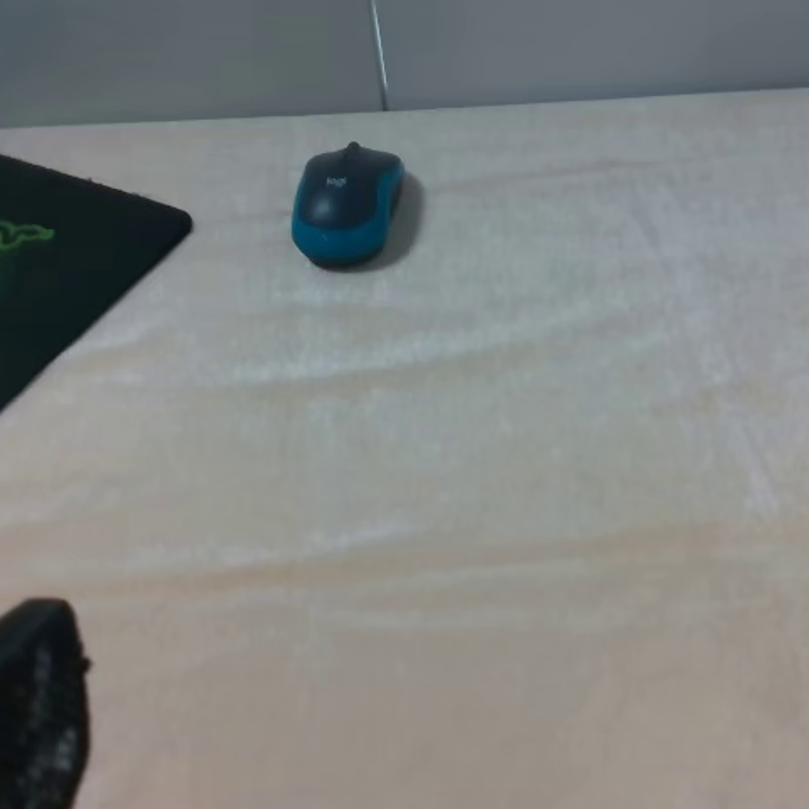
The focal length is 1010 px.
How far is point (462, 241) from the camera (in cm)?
57.3
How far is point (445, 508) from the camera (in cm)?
44.7
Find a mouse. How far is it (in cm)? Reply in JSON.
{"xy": [348, 203], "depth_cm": 54.6}
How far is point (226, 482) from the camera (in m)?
0.467
